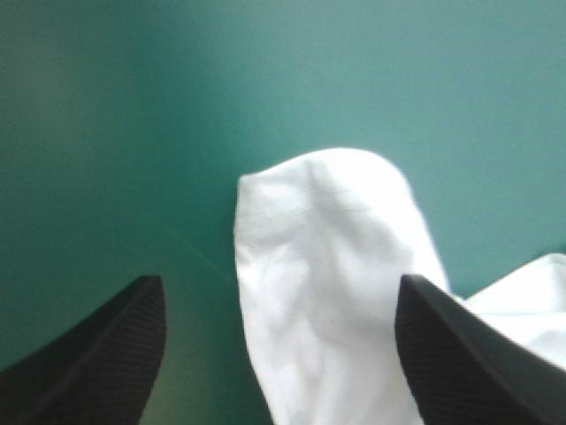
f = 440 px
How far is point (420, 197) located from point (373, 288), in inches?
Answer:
1.8 in
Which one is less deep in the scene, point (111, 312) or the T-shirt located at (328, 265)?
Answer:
Point (111, 312)
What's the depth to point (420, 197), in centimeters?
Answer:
19.2 cm
